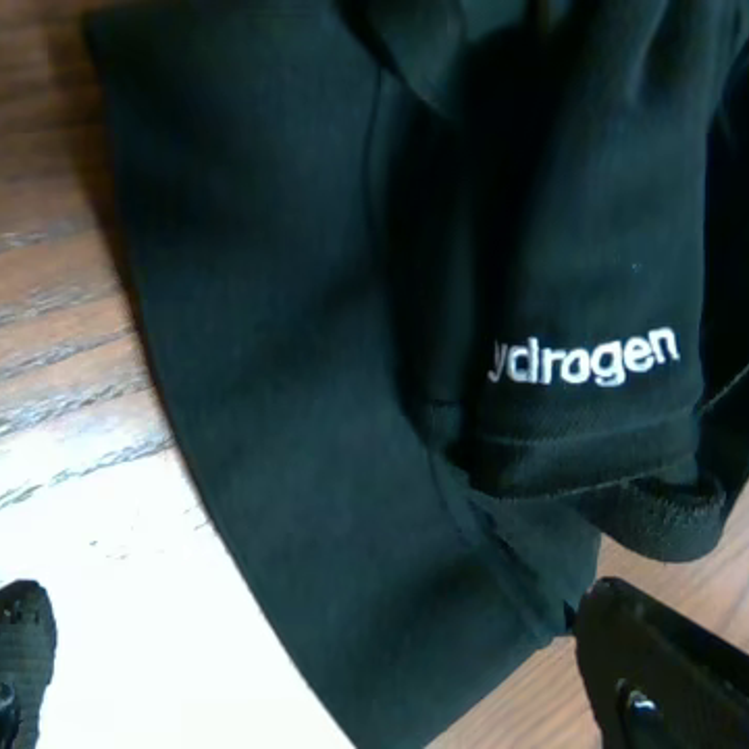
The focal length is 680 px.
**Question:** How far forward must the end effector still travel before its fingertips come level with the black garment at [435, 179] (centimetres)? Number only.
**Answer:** 8.7

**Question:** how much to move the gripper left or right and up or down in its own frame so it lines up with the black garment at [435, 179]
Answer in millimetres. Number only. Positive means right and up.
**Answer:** (+27, +45)

